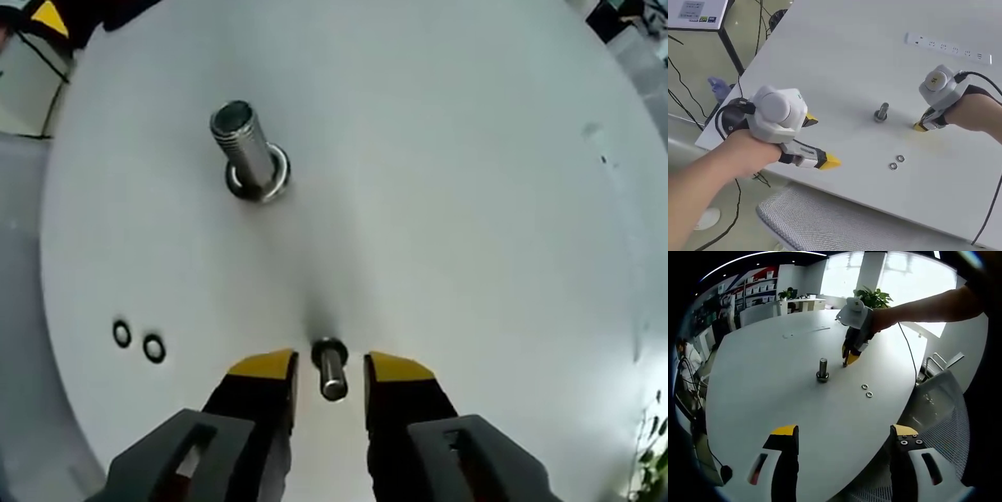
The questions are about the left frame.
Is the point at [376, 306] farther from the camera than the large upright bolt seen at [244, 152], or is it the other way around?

the point at [376, 306]

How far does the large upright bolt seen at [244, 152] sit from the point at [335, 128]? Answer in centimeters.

8.1 cm

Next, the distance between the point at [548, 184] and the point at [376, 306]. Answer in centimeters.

17.4 cm

